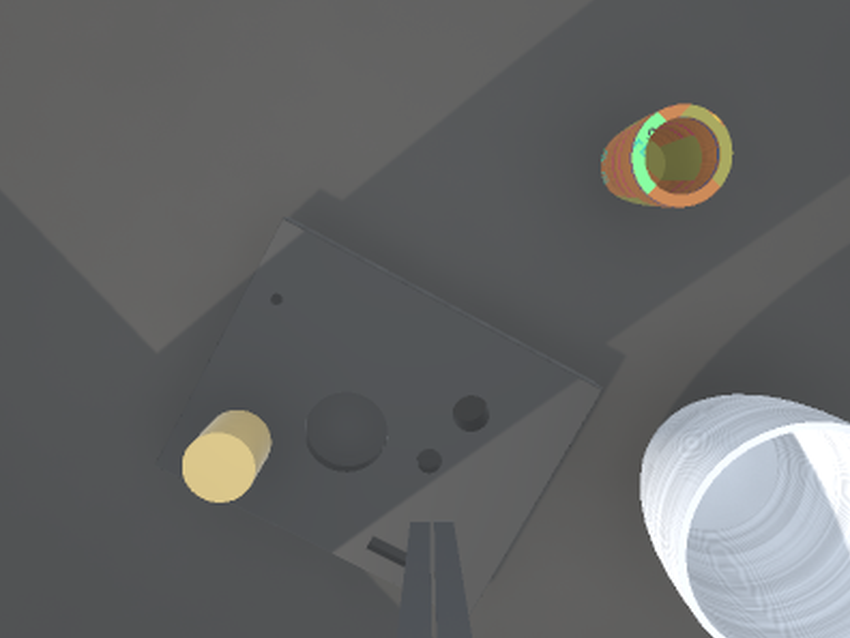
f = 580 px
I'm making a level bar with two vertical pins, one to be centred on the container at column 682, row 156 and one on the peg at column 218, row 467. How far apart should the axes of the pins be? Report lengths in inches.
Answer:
7 inches
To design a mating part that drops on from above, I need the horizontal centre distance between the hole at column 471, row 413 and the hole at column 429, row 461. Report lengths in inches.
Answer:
1 inch
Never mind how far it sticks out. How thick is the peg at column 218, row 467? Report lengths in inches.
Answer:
1 inch
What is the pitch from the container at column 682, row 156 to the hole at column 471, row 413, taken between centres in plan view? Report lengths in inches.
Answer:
4 inches
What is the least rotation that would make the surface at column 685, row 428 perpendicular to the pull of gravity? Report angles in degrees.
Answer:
79°
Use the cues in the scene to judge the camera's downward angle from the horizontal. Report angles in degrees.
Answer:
79°
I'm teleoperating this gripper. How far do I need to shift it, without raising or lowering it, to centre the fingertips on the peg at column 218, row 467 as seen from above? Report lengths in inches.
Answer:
3 inches
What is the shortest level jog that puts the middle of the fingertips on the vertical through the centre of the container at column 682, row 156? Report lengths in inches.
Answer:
5 inches
